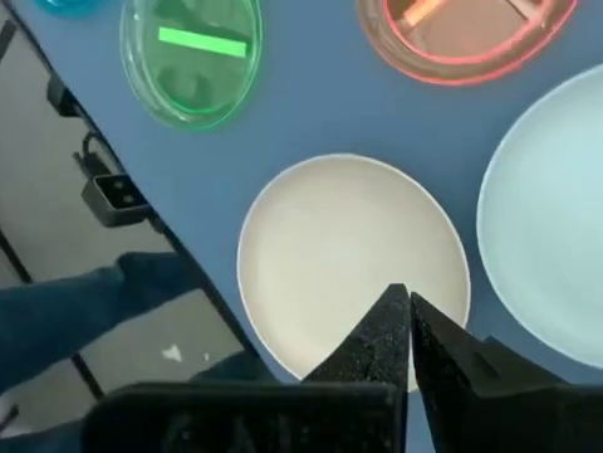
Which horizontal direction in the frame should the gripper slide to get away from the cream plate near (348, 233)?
right
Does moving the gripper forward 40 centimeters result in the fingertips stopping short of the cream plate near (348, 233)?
no
